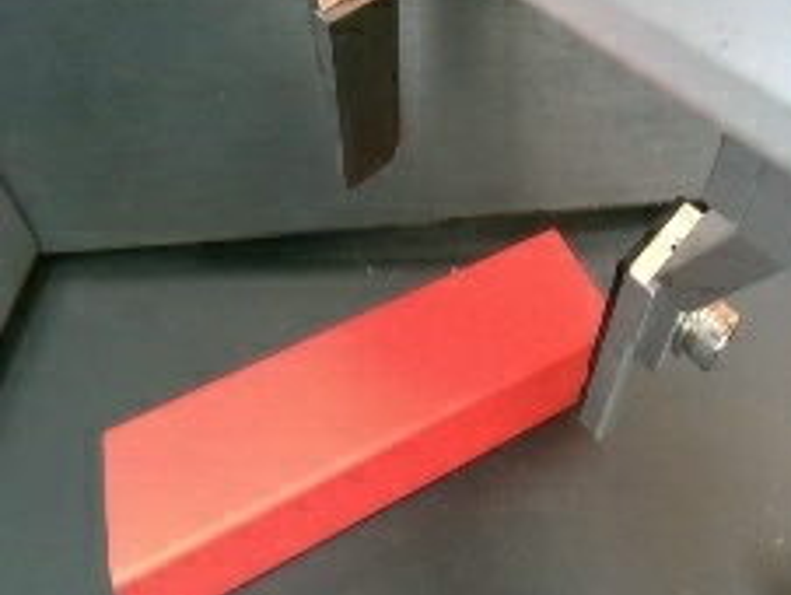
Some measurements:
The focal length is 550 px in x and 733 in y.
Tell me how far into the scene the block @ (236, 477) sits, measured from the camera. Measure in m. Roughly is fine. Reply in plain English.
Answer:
From the viewpoint of this photo, the block @ (236, 477) is 0.15 metres away.
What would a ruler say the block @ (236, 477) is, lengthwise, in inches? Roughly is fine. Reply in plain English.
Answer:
The longest side of the block @ (236, 477) is approximately 6 inches.
